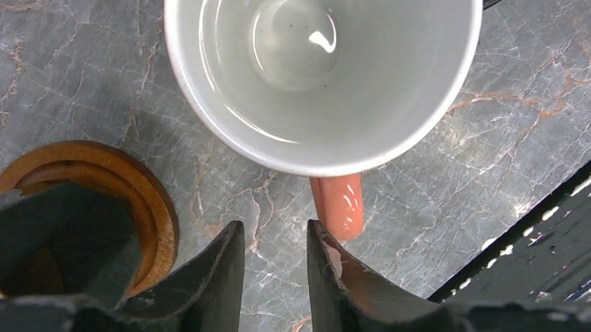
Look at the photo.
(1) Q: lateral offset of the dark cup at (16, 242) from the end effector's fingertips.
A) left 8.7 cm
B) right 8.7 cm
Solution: A
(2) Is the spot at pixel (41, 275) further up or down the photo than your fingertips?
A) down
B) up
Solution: A
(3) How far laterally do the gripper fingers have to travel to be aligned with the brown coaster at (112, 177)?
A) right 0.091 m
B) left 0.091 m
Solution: B
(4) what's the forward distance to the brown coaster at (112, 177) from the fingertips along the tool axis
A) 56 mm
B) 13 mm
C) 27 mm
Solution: A
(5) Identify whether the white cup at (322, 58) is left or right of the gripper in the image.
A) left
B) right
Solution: B
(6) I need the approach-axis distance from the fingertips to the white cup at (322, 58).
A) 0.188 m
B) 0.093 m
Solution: B
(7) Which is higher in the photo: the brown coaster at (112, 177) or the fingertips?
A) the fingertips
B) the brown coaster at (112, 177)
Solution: B
